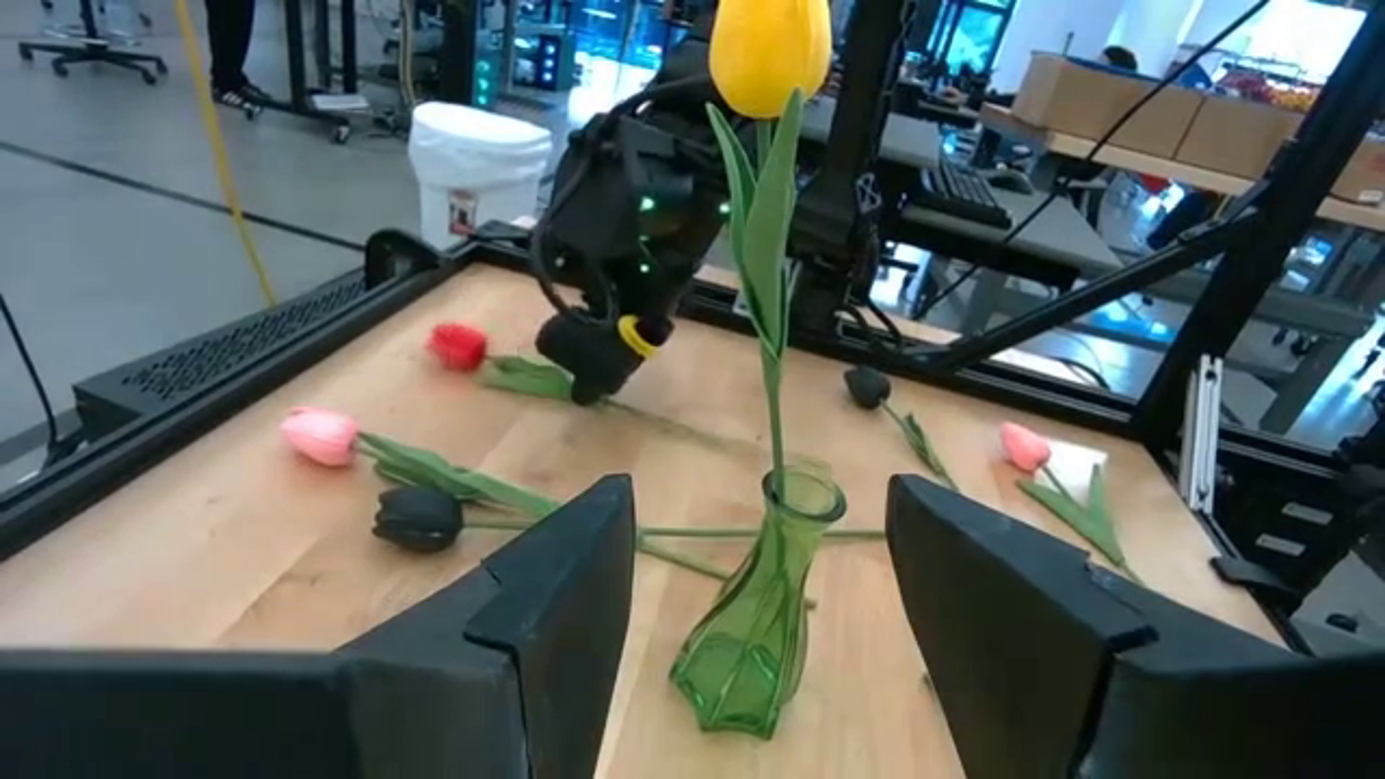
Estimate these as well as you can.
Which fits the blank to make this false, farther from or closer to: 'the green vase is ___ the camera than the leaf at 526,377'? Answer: farther from
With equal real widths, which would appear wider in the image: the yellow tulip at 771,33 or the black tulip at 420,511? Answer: the yellow tulip
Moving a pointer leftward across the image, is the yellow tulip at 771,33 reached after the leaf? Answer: no
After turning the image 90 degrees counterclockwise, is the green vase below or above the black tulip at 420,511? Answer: above
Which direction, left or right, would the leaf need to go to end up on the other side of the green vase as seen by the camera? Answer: right
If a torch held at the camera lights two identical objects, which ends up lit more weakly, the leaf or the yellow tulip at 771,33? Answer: the leaf
